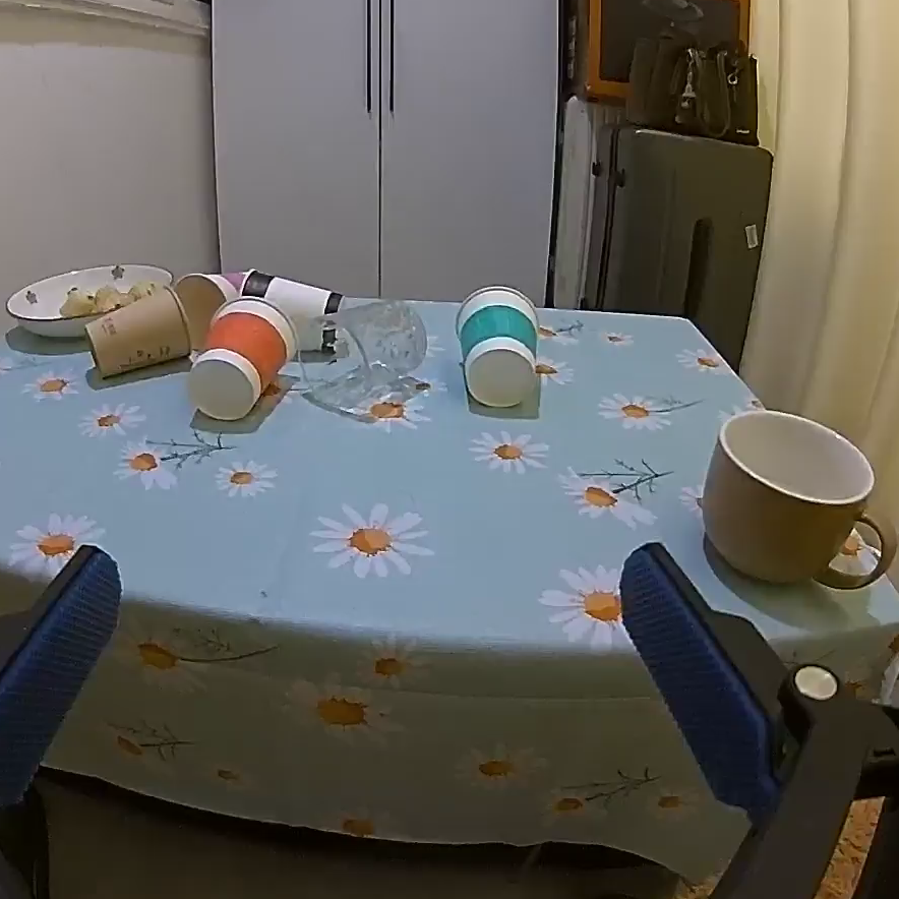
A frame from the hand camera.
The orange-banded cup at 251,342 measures 0.063 m across.
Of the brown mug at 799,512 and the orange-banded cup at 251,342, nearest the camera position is the brown mug.
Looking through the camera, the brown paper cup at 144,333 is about 0.535 m away.
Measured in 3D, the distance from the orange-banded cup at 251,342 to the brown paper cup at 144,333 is 0.124 m.
